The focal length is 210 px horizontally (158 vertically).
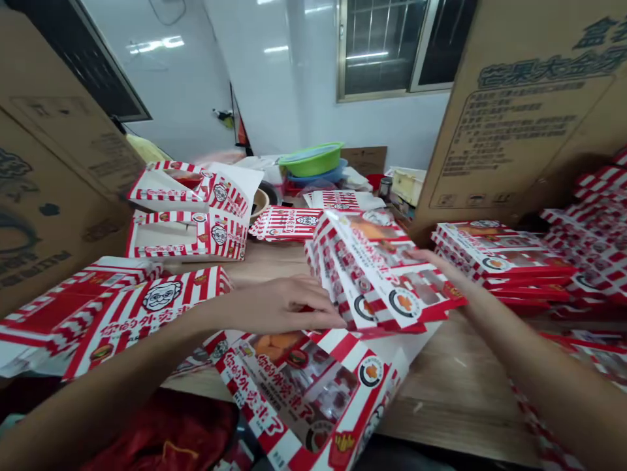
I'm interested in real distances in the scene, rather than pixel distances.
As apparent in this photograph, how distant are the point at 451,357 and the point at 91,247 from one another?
0.855 meters

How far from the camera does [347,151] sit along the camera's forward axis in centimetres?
186.7

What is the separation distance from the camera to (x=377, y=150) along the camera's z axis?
182.5 cm

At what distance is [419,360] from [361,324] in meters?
0.261

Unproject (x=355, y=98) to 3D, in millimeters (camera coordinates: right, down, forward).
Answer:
(321, -1414, 1600)

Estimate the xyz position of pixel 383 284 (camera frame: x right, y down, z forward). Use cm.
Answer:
(7.5, 7.0, 22.7)

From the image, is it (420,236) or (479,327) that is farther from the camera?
(420,236)

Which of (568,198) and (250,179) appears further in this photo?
(250,179)

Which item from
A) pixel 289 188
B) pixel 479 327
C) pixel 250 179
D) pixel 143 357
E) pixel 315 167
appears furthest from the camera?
pixel 289 188

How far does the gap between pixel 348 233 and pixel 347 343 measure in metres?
0.156

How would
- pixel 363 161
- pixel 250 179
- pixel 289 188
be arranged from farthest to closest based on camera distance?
1. pixel 363 161
2. pixel 289 188
3. pixel 250 179

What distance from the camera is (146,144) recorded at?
1292 mm

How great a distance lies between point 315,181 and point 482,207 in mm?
595

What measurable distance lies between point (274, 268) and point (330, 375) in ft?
1.142

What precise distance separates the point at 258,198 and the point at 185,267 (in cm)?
44.8

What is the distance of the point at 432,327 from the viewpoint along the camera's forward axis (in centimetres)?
37.6

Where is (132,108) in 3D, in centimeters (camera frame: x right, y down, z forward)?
(-160.3, -149.5, 173.5)

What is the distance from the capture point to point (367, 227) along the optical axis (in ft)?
0.982

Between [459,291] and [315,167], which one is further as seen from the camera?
[315,167]

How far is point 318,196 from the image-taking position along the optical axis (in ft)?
2.824

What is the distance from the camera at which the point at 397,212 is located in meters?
0.740

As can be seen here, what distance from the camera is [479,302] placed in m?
0.273

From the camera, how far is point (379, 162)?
6.315 ft
